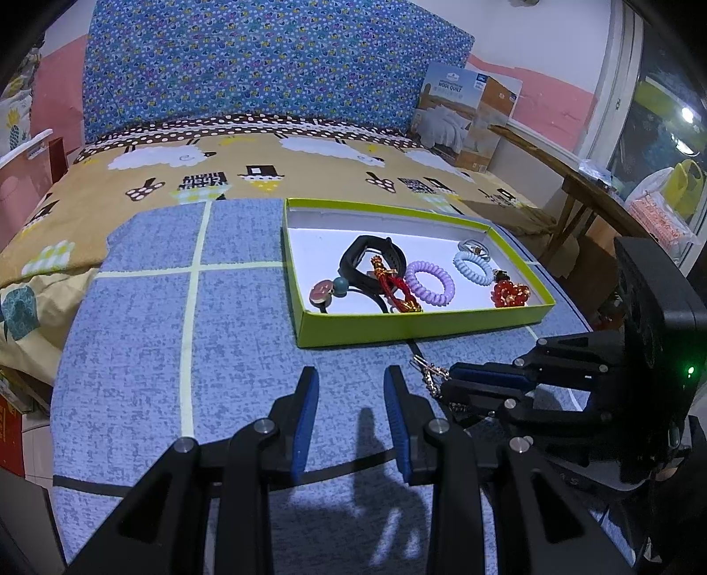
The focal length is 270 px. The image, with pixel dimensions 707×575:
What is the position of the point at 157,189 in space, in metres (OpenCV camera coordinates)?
(-0.379, -0.226, 0.402)

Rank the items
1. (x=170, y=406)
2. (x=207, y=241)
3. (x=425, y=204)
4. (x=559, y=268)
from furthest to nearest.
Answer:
(x=559, y=268)
(x=425, y=204)
(x=207, y=241)
(x=170, y=406)

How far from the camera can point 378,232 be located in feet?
0.983

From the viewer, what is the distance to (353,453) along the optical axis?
0.132 meters

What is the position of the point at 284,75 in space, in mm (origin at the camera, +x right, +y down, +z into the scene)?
(-287, -1006, 858)

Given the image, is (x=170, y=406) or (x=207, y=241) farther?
(x=207, y=241)

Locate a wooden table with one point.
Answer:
[575,186]

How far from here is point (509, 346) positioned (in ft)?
0.721

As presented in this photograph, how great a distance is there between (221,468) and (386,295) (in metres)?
0.173

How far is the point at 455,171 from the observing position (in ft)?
3.339

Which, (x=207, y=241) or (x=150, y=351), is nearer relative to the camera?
(x=150, y=351)

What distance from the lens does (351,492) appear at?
0.378ft

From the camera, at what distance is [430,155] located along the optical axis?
3.635 feet

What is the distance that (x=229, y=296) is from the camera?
190 mm

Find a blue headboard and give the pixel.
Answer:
[265,67]

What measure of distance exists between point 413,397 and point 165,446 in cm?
12.8

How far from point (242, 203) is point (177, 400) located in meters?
0.238

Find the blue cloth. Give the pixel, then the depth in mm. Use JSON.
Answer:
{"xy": [177, 336], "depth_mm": 153}

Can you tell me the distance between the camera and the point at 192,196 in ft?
1.288

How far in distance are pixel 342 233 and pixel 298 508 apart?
0.818 feet

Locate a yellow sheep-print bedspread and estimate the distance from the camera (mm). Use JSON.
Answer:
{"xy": [265, 168], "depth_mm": 561}
